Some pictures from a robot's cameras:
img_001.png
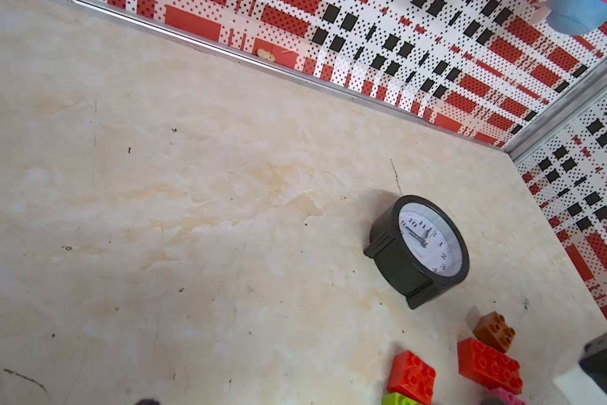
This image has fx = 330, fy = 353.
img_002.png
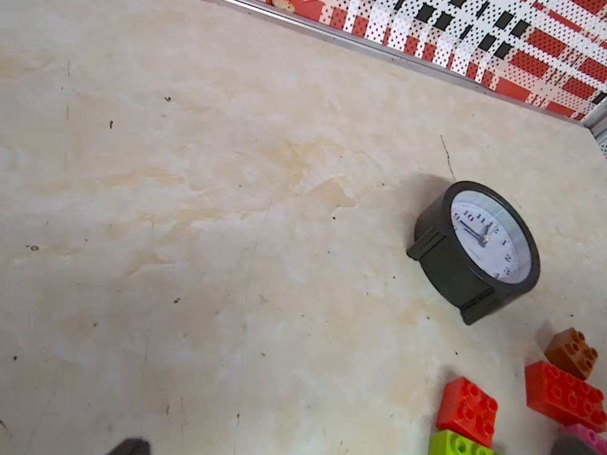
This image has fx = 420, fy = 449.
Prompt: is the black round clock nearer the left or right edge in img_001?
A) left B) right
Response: B

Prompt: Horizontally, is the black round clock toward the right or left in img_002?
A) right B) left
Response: A

